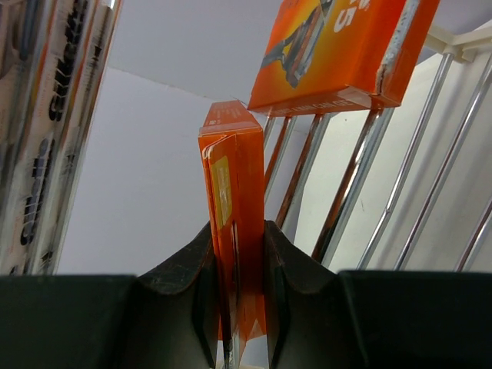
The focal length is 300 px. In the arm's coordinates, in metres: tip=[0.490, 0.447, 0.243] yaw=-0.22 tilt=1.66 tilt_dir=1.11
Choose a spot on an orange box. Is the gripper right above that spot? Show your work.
Orange box: pixel (340, 55)
Spot straight below the gripper: right of the picture
Gap right in the picture ≈ 0.084 m (measured in the arm's xy plane; from this camera angle, the point appears left of the landing spot)
Gap up in the picture ≈ 0.019 m
Picture right, in the arm's axes = (cos(yaw), sin(yaw)) = (cos(-0.22), sin(-0.22)) = (0.976, -0.218)
Picture up, in the arm's axes = (-sin(yaw), cos(yaw)) = (0.218, 0.976)
Move = gap right × picture right + gap up × picture up = 0.084 × (0.976, -0.218) + 0.019 × (0.218, 0.976) = (0.086, 0.000) m
Goal = tip + move = (0.490, 0.447) + (0.086, 0.000) = (0.576, 0.447) m
Length of the move = √(0.086² + 0.000²) = 0.086 m
Lined up (within 0.02 m)? 0.086 ≥ 0.02, so no
